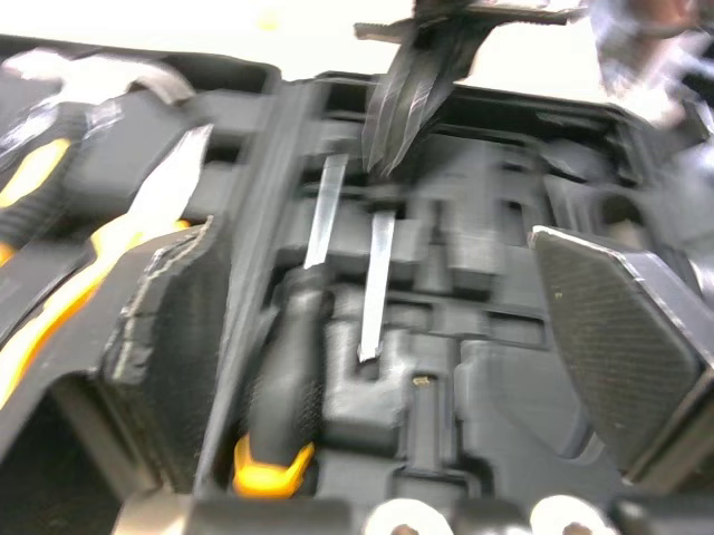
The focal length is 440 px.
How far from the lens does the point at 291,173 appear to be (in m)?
0.208

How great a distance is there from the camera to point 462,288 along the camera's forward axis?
7.54 inches

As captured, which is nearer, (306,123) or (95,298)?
(95,298)

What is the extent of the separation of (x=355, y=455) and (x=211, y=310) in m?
0.097

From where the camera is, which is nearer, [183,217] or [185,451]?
[185,451]

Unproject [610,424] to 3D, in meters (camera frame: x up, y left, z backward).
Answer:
(-0.027, -0.043, -0.073)

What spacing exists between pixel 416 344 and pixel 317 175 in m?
0.096

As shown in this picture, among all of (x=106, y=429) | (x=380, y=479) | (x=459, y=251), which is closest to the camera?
(x=106, y=429)

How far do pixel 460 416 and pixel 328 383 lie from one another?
0.049 m

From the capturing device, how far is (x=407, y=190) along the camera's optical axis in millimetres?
216

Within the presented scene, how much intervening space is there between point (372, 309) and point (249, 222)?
6.5 centimetres

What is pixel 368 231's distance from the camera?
20.2 cm

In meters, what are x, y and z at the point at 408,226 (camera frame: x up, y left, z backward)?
(0.018, -0.025, -0.204)

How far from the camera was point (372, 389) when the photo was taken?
16.1 cm

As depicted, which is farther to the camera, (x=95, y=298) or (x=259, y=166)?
(x=259, y=166)

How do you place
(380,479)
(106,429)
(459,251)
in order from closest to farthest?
(106,429), (380,479), (459,251)

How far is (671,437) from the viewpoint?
0.061 m

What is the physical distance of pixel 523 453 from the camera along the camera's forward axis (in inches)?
5.93

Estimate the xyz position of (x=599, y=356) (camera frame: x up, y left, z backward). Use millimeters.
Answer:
(-16, -42, -75)

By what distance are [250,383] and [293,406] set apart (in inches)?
0.80

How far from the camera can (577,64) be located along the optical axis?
0.366m

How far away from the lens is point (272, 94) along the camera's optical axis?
0.237m

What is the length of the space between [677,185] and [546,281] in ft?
0.615
